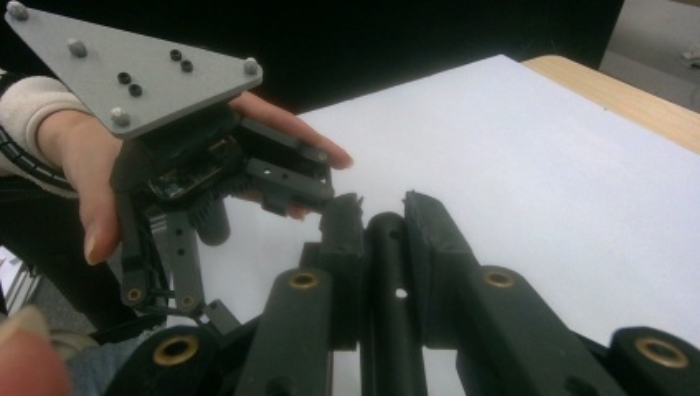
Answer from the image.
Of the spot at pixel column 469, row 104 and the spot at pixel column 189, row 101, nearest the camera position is the spot at pixel column 189, row 101.
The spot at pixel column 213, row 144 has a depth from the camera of 7.4 inches.
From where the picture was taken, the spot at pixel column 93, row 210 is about 7.0 inches away.
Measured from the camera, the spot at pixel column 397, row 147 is 16.7 inches away.
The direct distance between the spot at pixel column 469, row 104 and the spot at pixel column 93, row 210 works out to 16.7 inches.
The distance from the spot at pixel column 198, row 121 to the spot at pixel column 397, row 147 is 10.9 inches.
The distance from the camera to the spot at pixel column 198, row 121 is 7.1 inches.
